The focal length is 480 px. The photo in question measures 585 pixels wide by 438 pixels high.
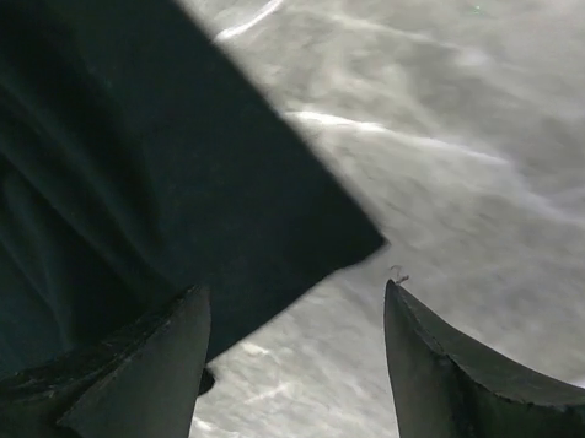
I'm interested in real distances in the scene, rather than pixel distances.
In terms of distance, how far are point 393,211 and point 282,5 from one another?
7.6 cm

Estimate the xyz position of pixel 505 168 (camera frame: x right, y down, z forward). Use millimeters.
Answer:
(69, -16, 154)

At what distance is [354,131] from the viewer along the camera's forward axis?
0.513 ft

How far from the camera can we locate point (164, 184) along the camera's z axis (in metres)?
0.18

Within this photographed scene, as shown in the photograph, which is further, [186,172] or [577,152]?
[186,172]

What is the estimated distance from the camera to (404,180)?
16.2 centimetres

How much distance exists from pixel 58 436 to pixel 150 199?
128mm

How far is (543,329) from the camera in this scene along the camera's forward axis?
18.2 cm

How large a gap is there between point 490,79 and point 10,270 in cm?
20.7

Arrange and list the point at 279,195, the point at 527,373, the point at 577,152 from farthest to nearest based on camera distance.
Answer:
the point at 279,195 > the point at 577,152 > the point at 527,373

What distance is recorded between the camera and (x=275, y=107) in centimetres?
15.7

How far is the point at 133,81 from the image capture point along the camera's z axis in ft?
0.53

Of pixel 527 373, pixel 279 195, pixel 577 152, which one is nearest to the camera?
pixel 527 373

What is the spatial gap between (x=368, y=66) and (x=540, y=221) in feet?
0.26

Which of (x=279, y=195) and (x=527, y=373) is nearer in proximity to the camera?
(x=527, y=373)

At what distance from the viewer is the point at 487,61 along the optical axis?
13.9 cm

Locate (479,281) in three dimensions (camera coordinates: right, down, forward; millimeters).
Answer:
(70, 23, 177)

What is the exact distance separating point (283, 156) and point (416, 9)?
6.1 cm

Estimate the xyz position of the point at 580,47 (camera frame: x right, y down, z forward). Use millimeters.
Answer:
(81, -48, 132)

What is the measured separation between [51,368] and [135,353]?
0.01 meters

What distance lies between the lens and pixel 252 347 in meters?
0.21

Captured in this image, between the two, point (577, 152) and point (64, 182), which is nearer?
point (577, 152)

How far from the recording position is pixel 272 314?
20.2 cm
